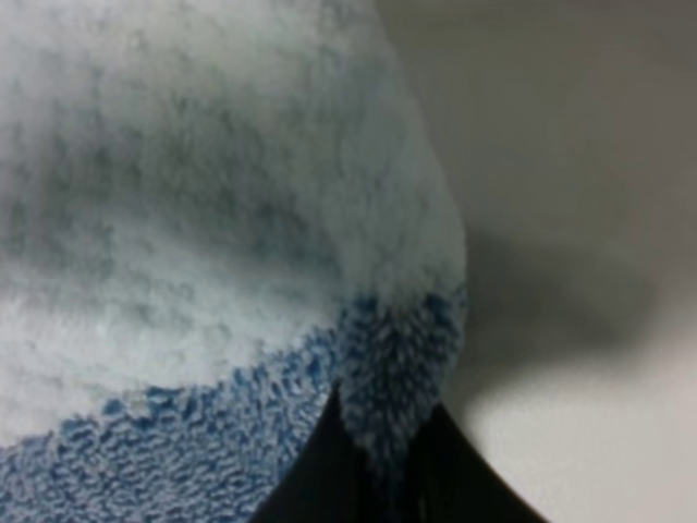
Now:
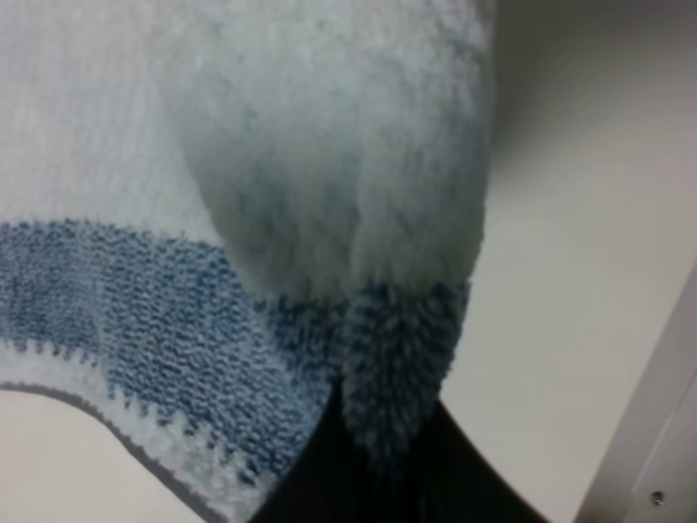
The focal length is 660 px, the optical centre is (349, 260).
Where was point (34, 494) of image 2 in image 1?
out of view
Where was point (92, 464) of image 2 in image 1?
out of view
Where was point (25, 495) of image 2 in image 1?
out of view
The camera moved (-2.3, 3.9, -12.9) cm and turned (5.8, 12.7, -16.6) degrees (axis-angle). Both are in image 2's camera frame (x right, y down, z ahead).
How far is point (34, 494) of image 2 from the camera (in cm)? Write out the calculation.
Match in image 1: out of view, so can't triangulate
Depth by eye ≈ 28.8 cm
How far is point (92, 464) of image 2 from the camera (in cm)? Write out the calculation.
Match in image 1: out of view, so can't triangulate
Depth by eye ≈ 28.1 cm
